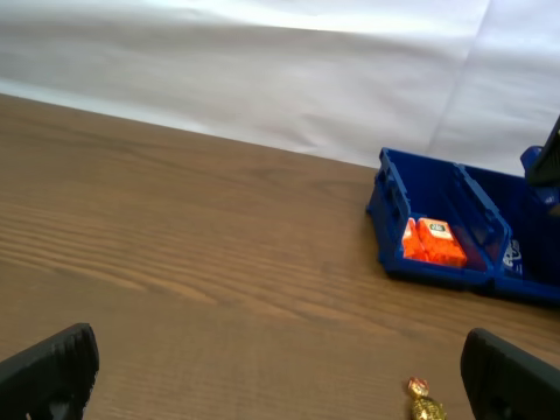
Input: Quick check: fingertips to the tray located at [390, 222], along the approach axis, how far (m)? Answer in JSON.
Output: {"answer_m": 0.288}
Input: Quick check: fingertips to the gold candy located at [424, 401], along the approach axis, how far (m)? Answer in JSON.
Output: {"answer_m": 0.116}
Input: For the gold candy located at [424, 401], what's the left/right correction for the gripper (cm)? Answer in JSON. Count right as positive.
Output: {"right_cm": 10.2}
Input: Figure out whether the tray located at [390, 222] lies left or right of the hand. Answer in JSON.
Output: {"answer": "right"}
